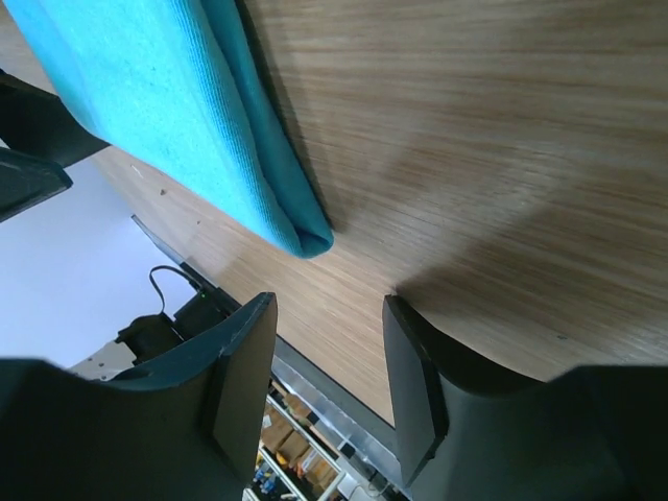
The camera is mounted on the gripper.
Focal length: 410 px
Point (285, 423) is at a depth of 358.1 cm.
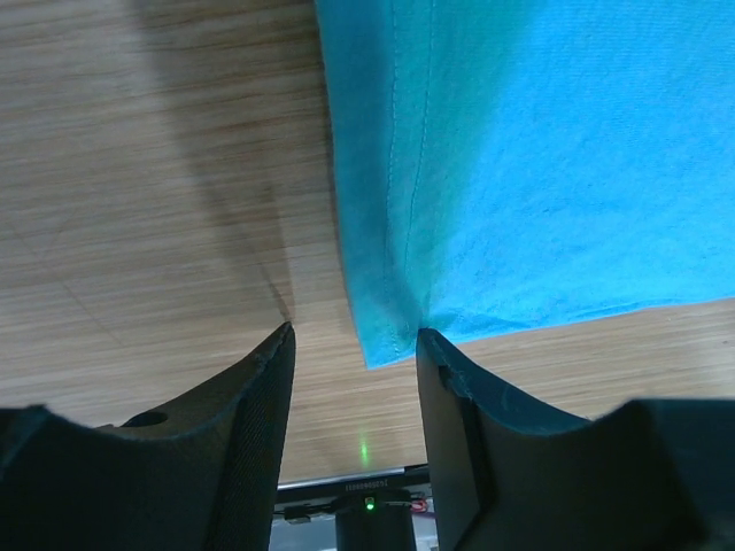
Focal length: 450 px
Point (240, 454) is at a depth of 8.1 cm.
